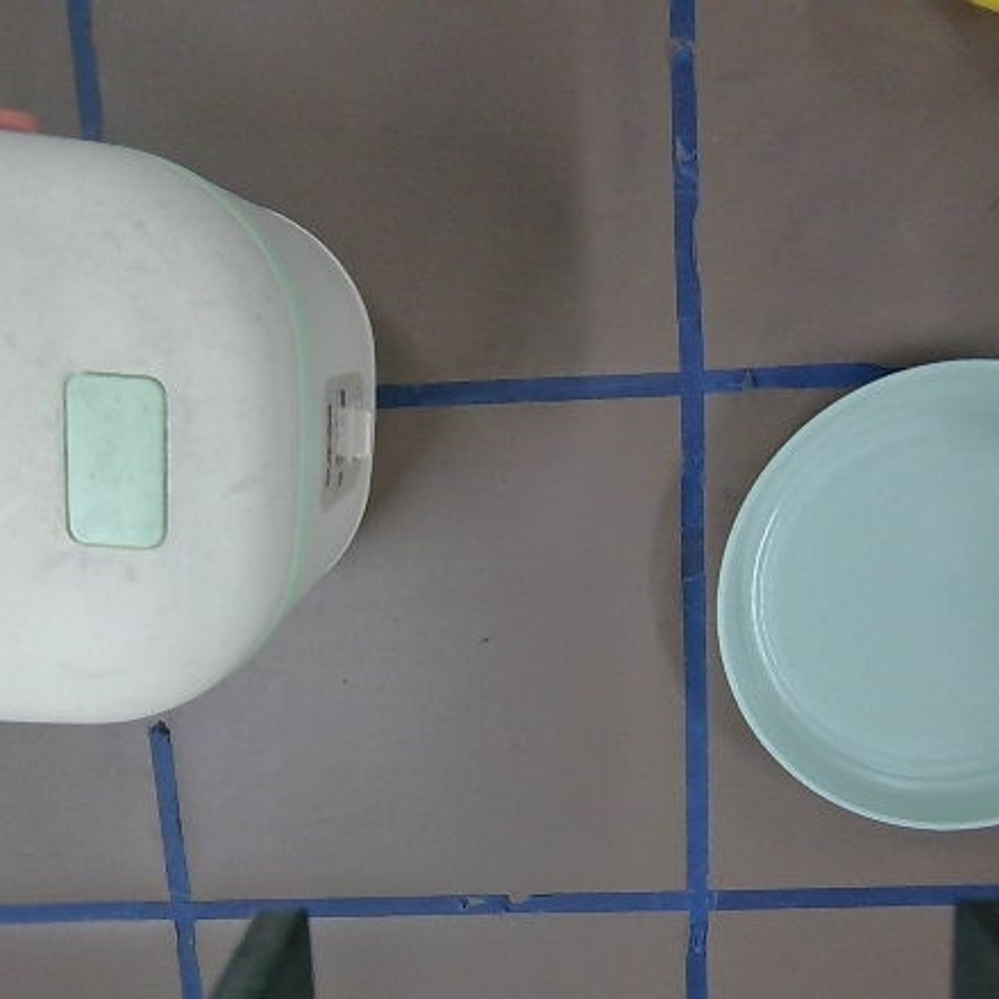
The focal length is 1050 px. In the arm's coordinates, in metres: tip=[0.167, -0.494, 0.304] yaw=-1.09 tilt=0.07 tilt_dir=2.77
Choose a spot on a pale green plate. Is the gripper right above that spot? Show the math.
Pale green plate: at (963, 573)
Spot straight below the gripper: (612, 581)
Offset right in the picture ≈ 0.151 m
Offset up in the picture ≈ 0.004 m
Picture right, in the arm's axes = (cos(yaw), sin(yaw)) = (cos(-1.09), sin(-1.09)) = (0.462, -0.887)
Picture up, in the arm's axes = (-sin(yaw), cos(yaw)) = (0.887, 0.462)
Move = offset right × picture right + offset up × picture up = 0.151 × (0.462, -0.887) + 0.004 × (0.887, 0.462) = (0.073, -0.132) m
Goal = tip + move = (0.167, -0.494) + (0.073, -0.132) = (0.240, -0.626) m
Length of the move = √(0.073² + (-0.132)²) = 0.151 m
Lined up (within 0.02 m)? 0.151 ≥ 0.02, so no
